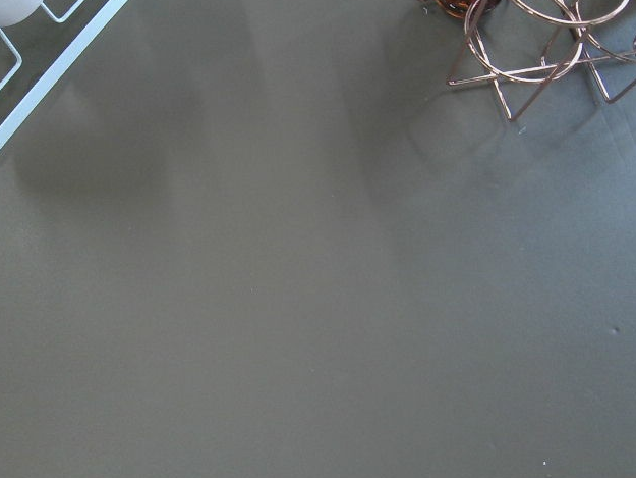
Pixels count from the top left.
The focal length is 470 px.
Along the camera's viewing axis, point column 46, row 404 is 318 millimetres out.
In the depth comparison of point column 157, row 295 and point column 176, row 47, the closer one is point column 157, row 295.
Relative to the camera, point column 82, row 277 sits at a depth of 343 millimetres.
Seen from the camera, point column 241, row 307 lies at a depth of 342 millimetres.
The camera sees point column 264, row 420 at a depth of 321 millimetres.
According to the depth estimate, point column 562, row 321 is 348 millimetres from the camera.
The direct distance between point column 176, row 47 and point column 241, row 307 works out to 230 millimetres.
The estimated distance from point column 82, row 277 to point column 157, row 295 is 56 millimetres.
